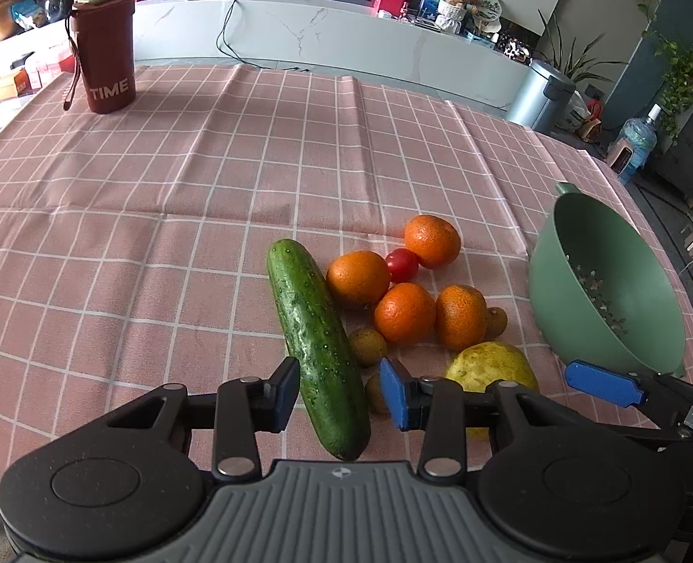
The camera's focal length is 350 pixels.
Find the depth of the green cucumber located at (318, 343). Answer in centimetres. Leave out the unit. Answer: 19.4
Estimate how far from the lens the yellow-green pear located at (490, 371) is. Answer in centimetres. Leave out the unit. Answer: 18.5
Is the spot at pixel (389, 312) more in the foreground than the dark red tumbler located at (103, 51)? Answer: Yep
